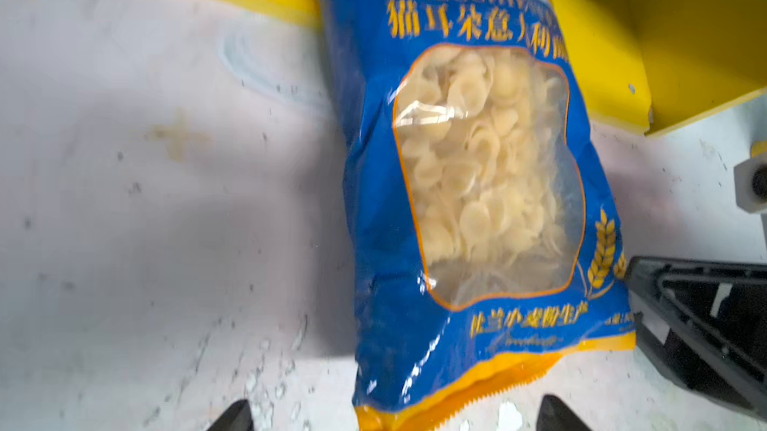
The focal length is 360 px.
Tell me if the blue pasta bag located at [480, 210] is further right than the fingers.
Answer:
yes
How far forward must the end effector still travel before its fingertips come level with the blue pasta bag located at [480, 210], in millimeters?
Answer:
97
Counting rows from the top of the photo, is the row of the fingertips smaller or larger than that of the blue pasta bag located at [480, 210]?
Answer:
larger
